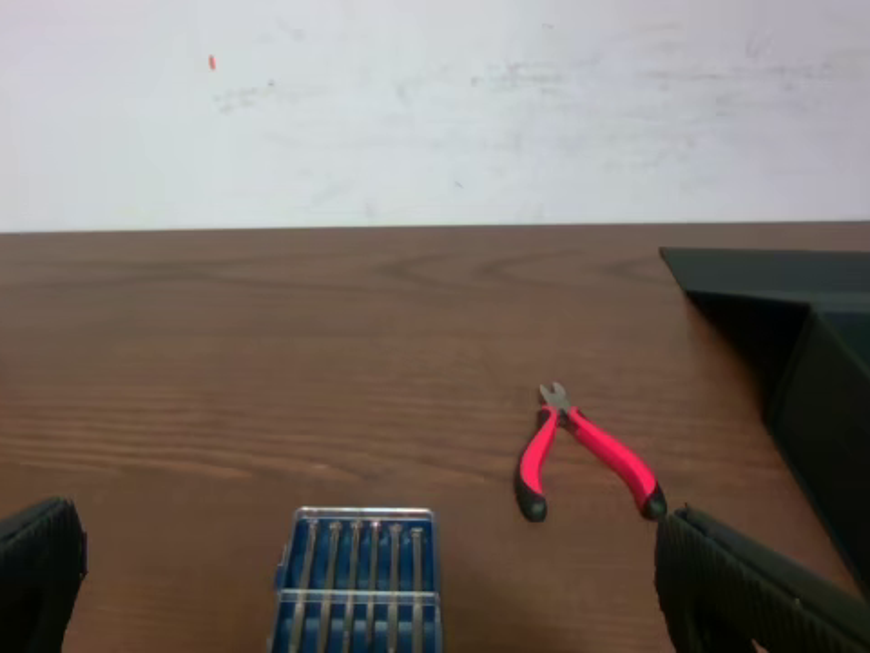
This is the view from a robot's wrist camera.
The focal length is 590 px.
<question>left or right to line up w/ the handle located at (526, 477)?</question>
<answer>right</answer>
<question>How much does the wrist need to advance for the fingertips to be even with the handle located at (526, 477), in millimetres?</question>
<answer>approximately 168 mm</answer>
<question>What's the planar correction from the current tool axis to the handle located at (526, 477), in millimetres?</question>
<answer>right: 80 mm, down: 132 mm</answer>
